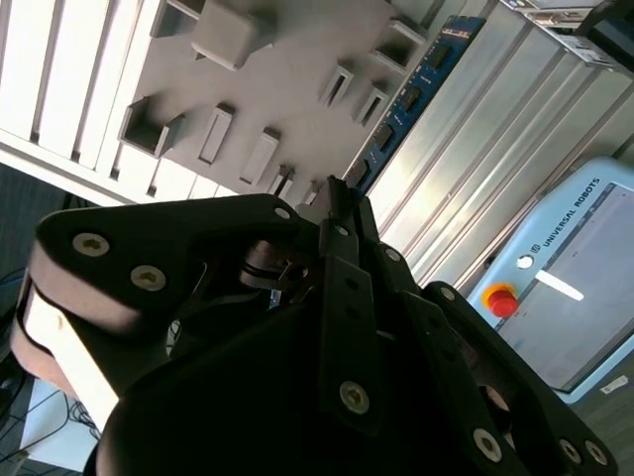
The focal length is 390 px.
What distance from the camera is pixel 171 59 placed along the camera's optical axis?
339 mm

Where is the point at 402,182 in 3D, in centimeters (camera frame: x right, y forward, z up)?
(8.9, 40.2, 5.3)

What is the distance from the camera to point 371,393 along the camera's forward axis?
6.9 centimetres

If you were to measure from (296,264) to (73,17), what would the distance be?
13.87 inches

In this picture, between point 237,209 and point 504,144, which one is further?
point 504,144

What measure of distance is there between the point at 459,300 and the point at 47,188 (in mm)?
1499

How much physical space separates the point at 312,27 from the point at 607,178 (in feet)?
0.99

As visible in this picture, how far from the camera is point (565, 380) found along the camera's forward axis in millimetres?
510

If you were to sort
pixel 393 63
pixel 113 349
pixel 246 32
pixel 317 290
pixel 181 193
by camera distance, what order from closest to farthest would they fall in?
pixel 113 349, pixel 317 290, pixel 246 32, pixel 393 63, pixel 181 193

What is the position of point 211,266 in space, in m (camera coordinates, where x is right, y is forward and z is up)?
(-0.027, 0.102, -0.008)

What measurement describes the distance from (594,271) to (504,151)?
0.573 feet

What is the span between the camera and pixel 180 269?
0.08 metres

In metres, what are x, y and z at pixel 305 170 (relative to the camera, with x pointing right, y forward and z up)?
(-0.010, 0.389, 0.064)

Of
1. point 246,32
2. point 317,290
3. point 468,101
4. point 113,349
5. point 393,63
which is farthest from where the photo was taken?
point 468,101

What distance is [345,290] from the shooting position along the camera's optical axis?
9.4 centimetres

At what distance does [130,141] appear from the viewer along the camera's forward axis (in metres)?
0.34

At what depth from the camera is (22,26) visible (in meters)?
0.33

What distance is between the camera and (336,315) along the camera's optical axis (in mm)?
83

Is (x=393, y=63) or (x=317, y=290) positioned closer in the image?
(x=317, y=290)

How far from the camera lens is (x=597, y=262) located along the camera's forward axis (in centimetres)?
41.9

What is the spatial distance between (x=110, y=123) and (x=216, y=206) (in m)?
0.34

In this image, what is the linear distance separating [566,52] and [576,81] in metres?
0.03
